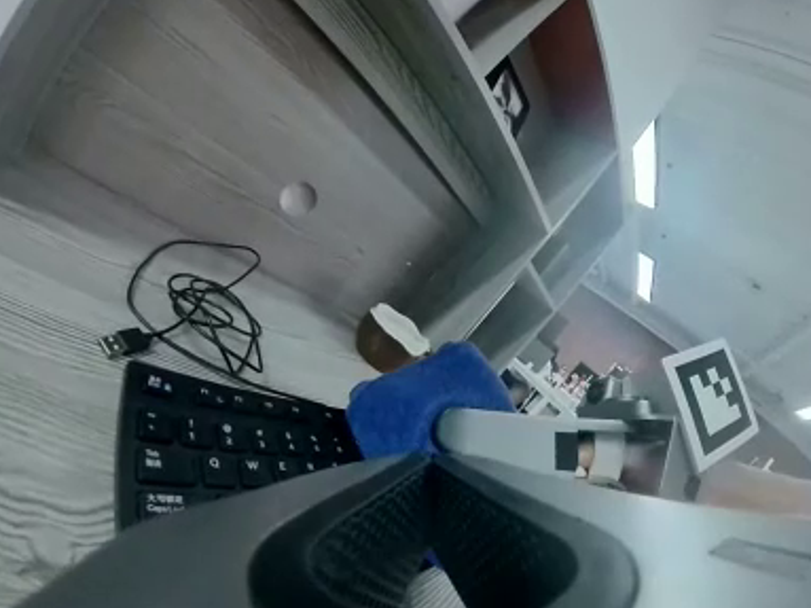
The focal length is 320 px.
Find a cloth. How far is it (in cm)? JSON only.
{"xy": [392, 412], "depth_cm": 17.6}
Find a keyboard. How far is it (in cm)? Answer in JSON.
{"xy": [195, 441], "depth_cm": 12.1}
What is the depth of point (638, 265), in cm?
393.1
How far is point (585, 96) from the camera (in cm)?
44.8
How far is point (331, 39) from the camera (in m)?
0.287
